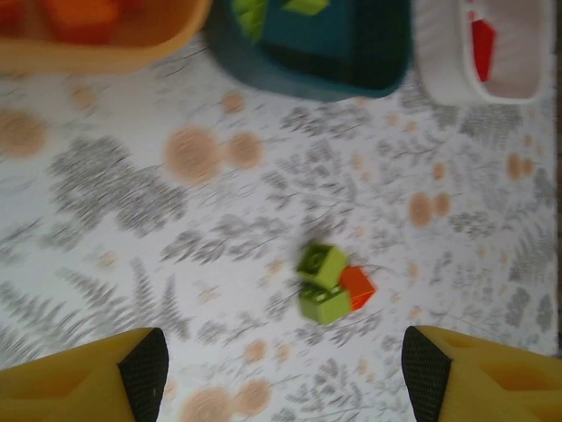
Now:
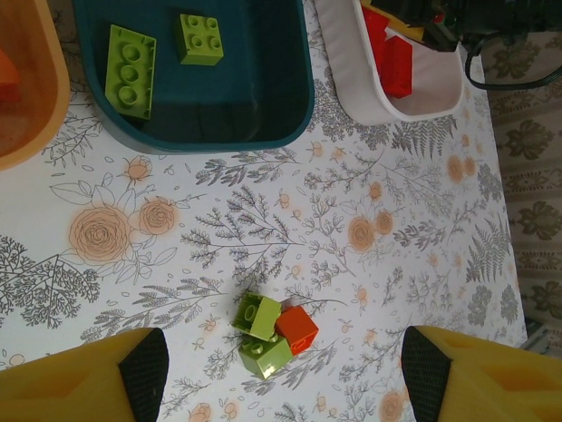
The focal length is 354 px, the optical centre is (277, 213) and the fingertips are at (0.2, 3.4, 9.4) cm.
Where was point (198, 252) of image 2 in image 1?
[275, 194]
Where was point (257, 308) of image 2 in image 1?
[325, 256]
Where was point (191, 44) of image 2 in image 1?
out of view
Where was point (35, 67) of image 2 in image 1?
out of view
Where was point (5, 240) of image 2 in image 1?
[114, 141]
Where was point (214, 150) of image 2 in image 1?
[310, 88]
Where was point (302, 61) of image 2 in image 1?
[403, 20]
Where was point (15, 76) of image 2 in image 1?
out of view
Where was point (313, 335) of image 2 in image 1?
[369, 294]
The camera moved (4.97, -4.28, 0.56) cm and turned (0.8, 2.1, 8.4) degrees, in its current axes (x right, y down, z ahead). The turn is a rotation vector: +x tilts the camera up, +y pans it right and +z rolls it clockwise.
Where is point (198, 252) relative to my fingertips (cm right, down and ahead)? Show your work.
In image 1: (275, 194)
Lens distortion: small
With the camera's turn undone = (275, 194) rotated by (-0.8, -2.1, -8.4) degrees = (260, 200)
Shift in x = 260 - 198 = 62 px
Pixels from centre = 260 - 277 = -17 px
Depth = (focal length × move right - pixels from centre × move ahead) / shift = (354 × 4.97 - (-17) × 0.56) / 62 = (1759.38 - (-9.52)) / 62 = 1768.9 / 62 = 28.5 cm
Right of the camera = (x - centre x) × depth / focal length = (198 - 277) × 28.5 / 354 = -6.4 cm
Down from the camera = (y - centre y) × depth / focal length = (252 - 213) × 28.5 / 354 = 3.1 cm
Offset = (right, down, depth) - fingertips = (-6.4, 3.1, 28.5) - (0.2, 3.4, 9.4) = (-6.6, -0.3, 19.1) cm
Is that point where the fingertips would close? no
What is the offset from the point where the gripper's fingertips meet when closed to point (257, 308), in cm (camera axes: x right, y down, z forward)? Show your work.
In image 1: (325, 256)
Lens distortion: small
With the camera's turn undone = (325, 256) rotated by (-0.8, -2.1, -8.4) degrees = (318, 254)
Shift in x = 318 - 257 = 61 px
Pixels from centre = 318 - 277 = 41 px
Depth = (focal length × move right - pixels from centre × move ahead) / shift = (354 × 4.97 - 41 × 0.56) / 61 = (1759.38 - 22.96) / 61 = 1736.42 / 61 = 28.5 cm
Right of the camera = (x - centre x) × depth / focal length = (257 - 277) × 28.5 / 354 = -1.6 cm
Down from the camera = (y - centre y) × depth / focal length = (308 - 213) × 28.5 / 354 = 7.6 cm
Offset = (right, down, depth) - fingertips = (-1.6, 7.6, 28.5) - (0.2, 3.4, 9.4) = (-1.8, 4.2, 19.1) cm
Is that point where the fingertips would close? no
